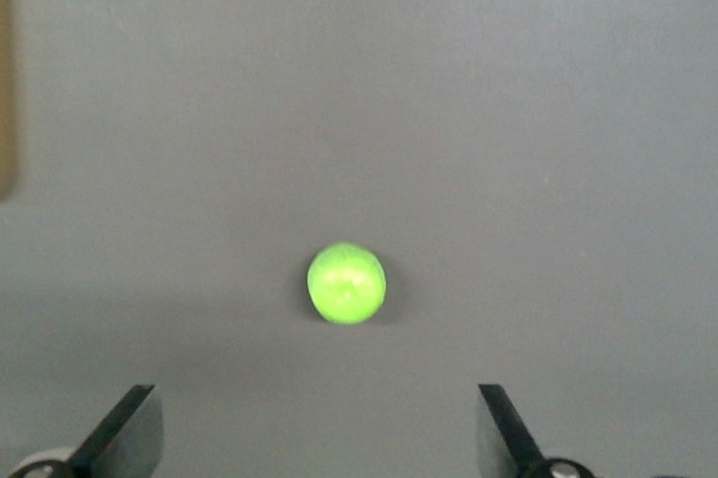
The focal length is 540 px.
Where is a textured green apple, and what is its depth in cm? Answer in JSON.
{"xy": [346, 276], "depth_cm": 48.4}
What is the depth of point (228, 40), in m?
0.51
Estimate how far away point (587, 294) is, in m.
0.55
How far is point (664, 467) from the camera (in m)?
0.58
